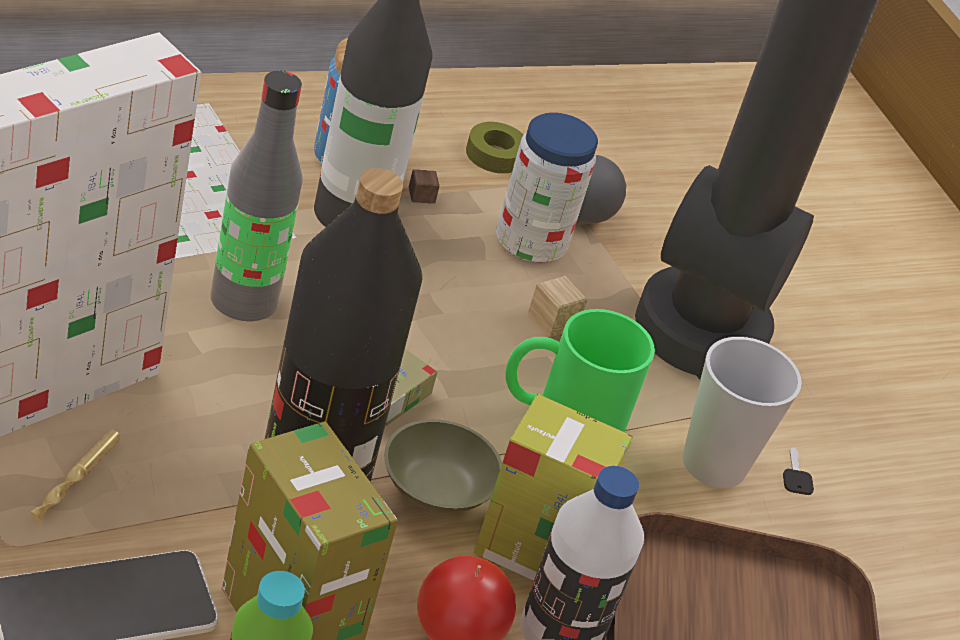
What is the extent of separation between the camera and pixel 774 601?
1.503 m

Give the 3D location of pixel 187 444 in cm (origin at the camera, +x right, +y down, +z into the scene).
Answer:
(-23.3, 9.9, 149.5)

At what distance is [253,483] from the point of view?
130.4 centimetres

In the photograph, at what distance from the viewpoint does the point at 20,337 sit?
1.400 metres

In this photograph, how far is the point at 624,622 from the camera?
145.2cm

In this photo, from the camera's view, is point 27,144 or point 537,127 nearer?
point 27,144

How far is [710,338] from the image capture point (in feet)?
5.511

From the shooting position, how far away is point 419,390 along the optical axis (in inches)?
61.90

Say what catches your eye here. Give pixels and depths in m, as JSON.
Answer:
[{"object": "bottle", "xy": [586, 562], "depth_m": 1.340}, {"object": "block", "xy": [555, 304], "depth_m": 1.666}]

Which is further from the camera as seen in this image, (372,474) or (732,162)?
(732,162)

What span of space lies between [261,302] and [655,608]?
42.7cm

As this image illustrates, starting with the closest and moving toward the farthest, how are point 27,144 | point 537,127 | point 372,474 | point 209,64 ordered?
point 27,144
point 372,474
point 537,127
point 209,64

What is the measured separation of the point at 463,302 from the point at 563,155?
6.30 inches

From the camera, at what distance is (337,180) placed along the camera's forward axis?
5.572ft

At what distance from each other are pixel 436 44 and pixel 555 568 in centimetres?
82.9

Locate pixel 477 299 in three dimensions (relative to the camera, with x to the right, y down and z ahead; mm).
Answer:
(-2, -19, 1706)

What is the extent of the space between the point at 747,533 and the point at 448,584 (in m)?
0.291

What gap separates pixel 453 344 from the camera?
5.422ft
